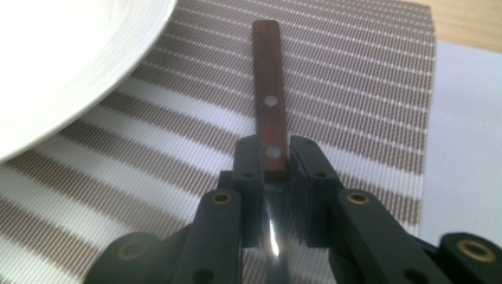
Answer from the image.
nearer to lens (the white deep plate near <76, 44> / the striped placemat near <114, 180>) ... striped placemat
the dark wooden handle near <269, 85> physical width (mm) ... 11
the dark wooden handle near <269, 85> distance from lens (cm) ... 10.9
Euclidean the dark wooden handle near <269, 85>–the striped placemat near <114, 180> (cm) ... 7.9
